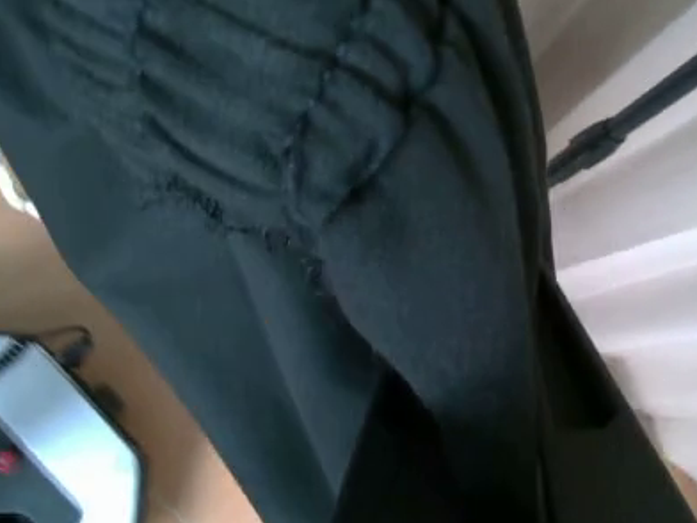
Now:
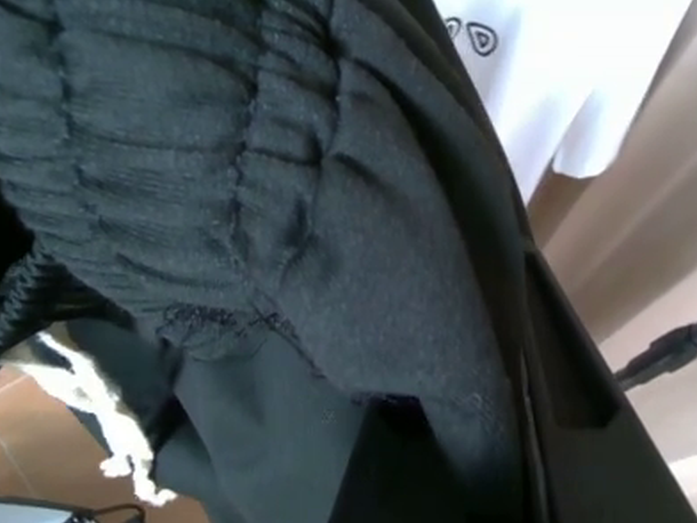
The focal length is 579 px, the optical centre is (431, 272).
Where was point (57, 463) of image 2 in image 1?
out of view
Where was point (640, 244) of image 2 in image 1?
[576, 35]
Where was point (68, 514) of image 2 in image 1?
[9, 340]
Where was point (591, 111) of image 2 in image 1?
out of view
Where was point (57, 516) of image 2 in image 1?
out of view
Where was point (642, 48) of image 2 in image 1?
out of view
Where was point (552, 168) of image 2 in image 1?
out of view
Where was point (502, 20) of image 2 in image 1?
out of view
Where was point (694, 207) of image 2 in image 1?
out of view
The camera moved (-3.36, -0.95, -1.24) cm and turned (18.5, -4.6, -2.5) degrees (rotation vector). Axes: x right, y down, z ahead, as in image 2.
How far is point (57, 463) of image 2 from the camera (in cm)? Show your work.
Same point in image 1: out of view, so can't triangulate
Depth by eye ≈ 103.6 cm
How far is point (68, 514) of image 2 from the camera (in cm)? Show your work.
Same point in image 1: (9, 340)
Lens distortion: small
Without the rotation = (9, 340) rotated by (-18.5, 4.6, 2.5) degrees = (37, 515)
Shift in x = 37 - 68 = -31 px
Pixels from centre = 37 - 431 = -394 px
Depth = (focal length × move right - pixels from centre × move ahead) / shift = (579 × (-3.36) - (-394) × (-1.24)) / (-31) = (-1945.44 - 488.56) / (-31) = -2434 / (-31) = 78.5 cm
